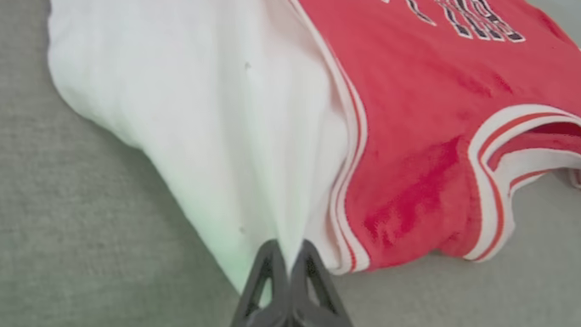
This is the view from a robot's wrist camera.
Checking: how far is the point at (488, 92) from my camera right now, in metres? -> 0.222 metres or so.
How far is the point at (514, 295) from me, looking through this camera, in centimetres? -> Close to 19.2 centimetres.
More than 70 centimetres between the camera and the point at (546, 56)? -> nope
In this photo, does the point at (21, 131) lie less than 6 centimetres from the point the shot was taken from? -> nope
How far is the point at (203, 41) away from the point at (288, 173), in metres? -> Around 0.059 metres.
